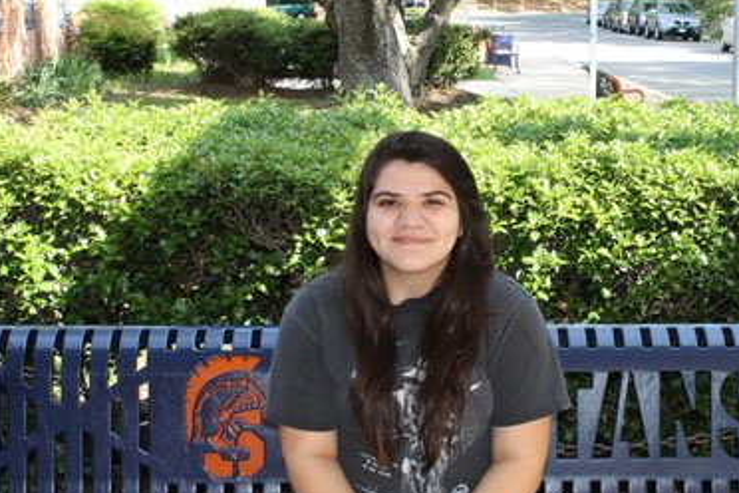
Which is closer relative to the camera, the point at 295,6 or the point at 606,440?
the point at 606,440

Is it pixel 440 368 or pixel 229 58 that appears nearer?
pixel 440 368

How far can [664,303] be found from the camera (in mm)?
4882

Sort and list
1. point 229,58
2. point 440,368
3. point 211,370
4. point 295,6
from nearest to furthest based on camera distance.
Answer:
point 440,368, point 211,370, point 229,58, point 295,6

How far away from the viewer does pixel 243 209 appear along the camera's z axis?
4.91 meters

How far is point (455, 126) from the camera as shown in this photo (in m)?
6.47

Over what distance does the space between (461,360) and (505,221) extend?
175 cm

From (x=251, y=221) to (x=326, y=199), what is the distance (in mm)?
283

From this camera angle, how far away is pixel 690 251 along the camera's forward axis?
4757mm

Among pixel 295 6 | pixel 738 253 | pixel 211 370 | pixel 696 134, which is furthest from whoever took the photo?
pixel 295 6

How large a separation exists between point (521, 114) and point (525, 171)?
92.8 inches

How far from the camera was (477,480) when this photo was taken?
320 cm

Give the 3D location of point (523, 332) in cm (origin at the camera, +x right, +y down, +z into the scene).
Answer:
(35, 19, 319)

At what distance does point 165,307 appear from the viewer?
4941 mm

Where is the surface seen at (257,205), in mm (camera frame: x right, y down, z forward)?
(-381, -138, 4919)

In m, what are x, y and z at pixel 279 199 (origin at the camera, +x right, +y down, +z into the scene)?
(-0.30, -0.16, 4.87)

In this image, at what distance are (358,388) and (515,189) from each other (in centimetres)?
183

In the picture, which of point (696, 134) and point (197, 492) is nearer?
point (197, 492)

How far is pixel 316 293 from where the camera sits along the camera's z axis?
3.27m

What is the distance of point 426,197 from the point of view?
316 centimetres

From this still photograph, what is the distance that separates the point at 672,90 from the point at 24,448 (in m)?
27.2

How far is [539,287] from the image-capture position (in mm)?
4790

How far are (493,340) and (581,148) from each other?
2.15m
